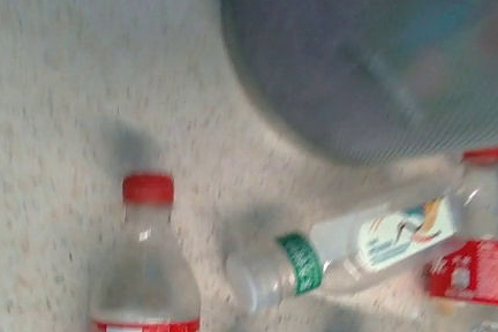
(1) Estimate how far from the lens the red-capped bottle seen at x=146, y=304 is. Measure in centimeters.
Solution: 23.1 cm
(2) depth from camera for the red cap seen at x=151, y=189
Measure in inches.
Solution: 9.8 in
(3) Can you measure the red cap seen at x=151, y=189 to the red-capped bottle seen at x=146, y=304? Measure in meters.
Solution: 0.063 m
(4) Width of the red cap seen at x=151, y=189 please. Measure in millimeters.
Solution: 18 mm
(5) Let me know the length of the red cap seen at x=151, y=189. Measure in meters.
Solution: 0.029 m
